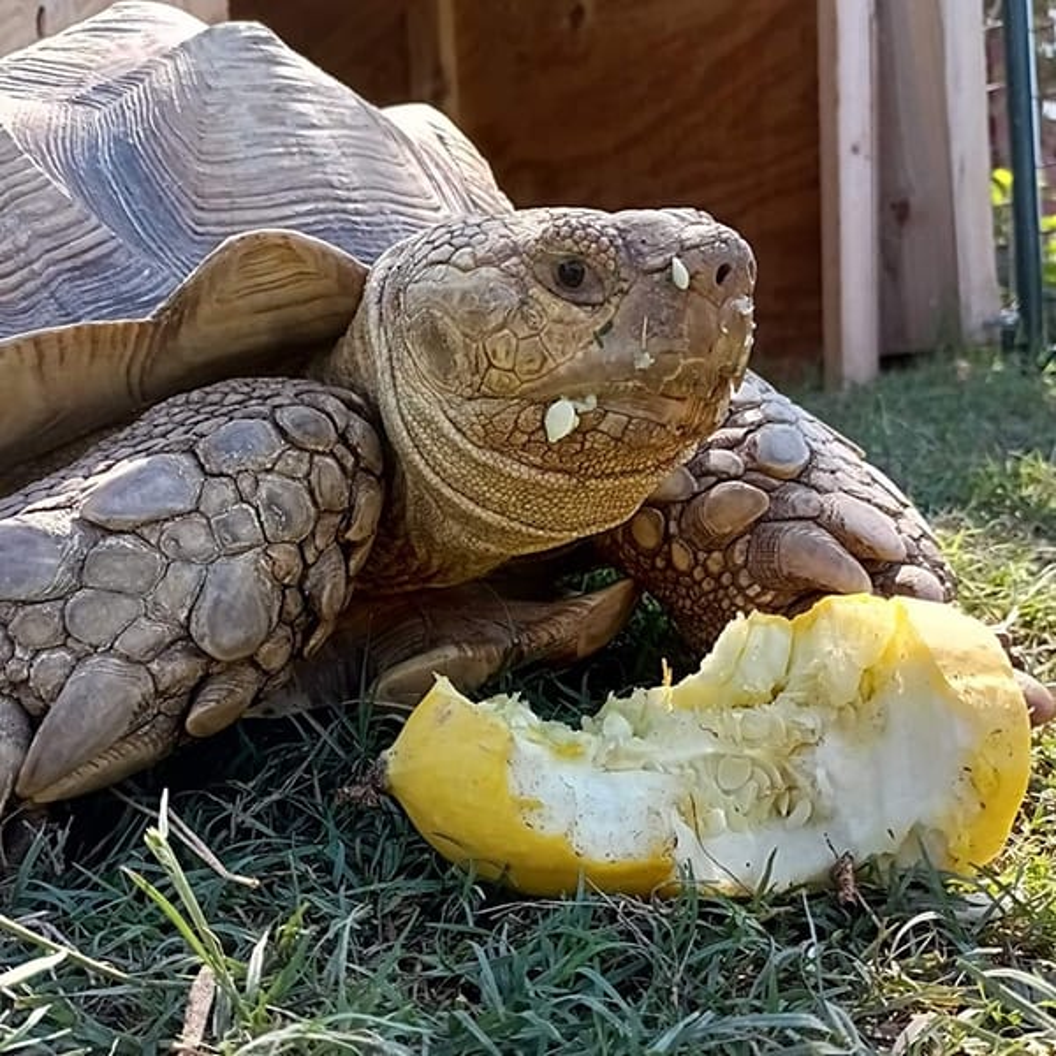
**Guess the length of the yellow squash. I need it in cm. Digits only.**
16.5

